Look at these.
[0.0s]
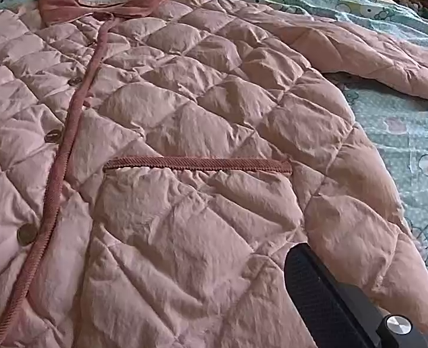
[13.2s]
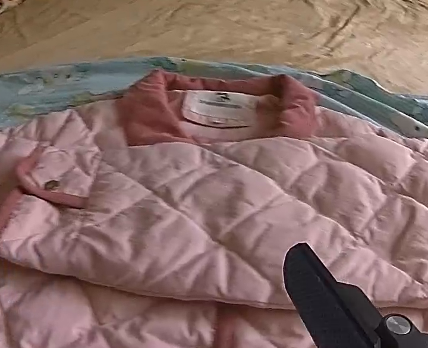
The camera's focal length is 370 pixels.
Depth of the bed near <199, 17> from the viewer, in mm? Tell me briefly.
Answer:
It's 752 mm away.
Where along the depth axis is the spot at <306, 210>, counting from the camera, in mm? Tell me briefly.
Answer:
I'd say 295 mm.
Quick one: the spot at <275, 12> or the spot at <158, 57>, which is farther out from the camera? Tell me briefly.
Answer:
The farther one is the spot at <275, 12>.
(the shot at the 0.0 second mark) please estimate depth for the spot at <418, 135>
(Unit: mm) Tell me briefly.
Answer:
354 mm, roughly.
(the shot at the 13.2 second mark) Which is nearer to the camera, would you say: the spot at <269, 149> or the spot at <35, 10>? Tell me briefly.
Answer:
The spot at <269, 149>, it seems.
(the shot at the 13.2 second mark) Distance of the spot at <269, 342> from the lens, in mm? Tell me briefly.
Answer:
The depth is 236 mm.
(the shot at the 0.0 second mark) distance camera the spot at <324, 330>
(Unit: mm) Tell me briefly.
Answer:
It's about 92 mm away.
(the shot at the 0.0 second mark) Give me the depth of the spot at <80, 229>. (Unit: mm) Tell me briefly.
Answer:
Roughly 225 mm from the viewpoint.
